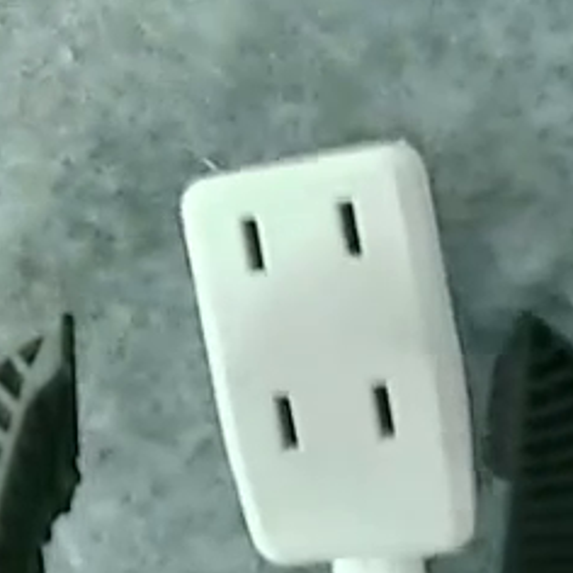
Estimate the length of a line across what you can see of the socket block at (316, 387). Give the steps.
True size ≈ 3.0 cm
Endpoints: (216, 407), (461, 360)
Size in pixels = √((461 - 216)² + (407 - 360)²) = 249 px
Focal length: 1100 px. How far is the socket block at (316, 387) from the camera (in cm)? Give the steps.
Distance from the camera = focal length × true size / size in pixels = 1100 × 3.0 / 249 = 13.3 cm
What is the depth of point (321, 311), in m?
0.133
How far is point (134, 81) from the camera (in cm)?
14.8
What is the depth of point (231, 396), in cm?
13.5
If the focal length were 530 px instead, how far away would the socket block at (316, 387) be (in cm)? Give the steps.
Distance from the camera = focal length × true size / size in pixels = 530 × 3.0 / 249 = 6.4 cm
